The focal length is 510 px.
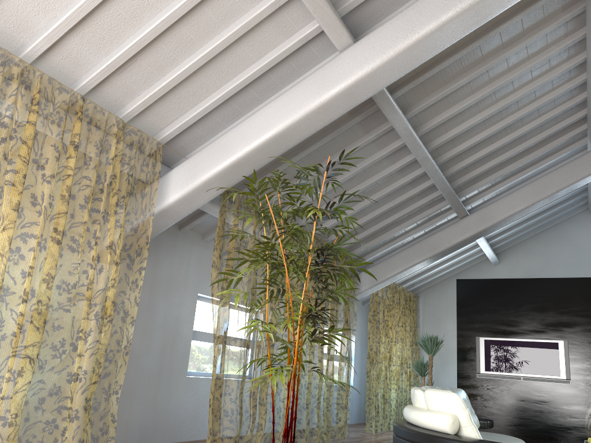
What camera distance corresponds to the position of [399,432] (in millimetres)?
3695

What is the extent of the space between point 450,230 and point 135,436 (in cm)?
502

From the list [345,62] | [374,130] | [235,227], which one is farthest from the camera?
[235,227]

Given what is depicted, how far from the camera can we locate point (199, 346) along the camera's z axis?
20.2 feet

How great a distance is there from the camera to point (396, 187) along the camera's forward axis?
6508 millimetres

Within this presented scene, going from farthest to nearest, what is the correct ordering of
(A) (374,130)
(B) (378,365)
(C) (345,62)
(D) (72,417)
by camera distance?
(B) (378,365), (D) (72,417), (A) (374,130), (C) (345,62)

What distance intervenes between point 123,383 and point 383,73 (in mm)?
3679

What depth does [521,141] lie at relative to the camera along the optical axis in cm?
668

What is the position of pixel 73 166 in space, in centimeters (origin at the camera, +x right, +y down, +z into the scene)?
(-669, -166, 1540)

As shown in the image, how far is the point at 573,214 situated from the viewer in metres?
9.74

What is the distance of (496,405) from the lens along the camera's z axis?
316 inches

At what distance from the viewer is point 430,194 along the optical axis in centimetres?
714

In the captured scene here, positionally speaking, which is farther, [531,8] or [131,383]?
[131,383]

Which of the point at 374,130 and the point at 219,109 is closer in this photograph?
the point at 219,109

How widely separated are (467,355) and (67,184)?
12166 mm

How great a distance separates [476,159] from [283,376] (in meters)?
4.36

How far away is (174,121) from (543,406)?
6882 mm

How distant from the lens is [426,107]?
17.2 feet

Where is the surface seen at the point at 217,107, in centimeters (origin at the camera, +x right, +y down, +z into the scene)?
(-66, -97, 437)

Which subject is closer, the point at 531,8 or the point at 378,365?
the point at 531,8

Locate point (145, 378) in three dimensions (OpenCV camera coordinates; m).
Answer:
(-1.51, 1.58, 5.15)

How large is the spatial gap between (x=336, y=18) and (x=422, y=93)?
1802 mm

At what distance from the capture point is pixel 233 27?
369cm
